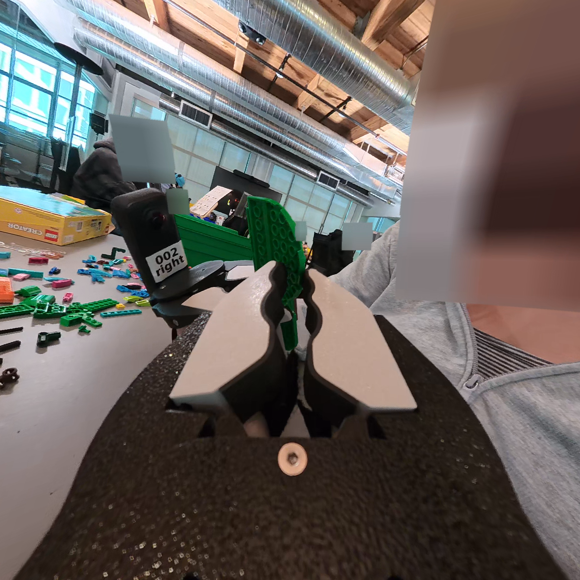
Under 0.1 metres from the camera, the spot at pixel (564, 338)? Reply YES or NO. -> NO.
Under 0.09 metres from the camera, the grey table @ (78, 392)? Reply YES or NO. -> NO.
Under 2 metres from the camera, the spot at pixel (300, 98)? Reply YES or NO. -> NO.
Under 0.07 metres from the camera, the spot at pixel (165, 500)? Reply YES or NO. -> YES.
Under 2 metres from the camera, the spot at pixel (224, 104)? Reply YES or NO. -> NO.
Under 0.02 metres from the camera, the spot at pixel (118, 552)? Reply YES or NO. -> NO.
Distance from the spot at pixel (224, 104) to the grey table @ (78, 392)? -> The vector from the grey table @ (78, 392) to the spot at pixel (224, 104) has a length of 5.61 metres.
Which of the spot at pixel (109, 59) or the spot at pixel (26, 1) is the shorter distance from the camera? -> The spot at pixel (109, 59) and the spot at pixel (26, 1) differ in depth, and the closer of them is the spot at pixel (26, 1).
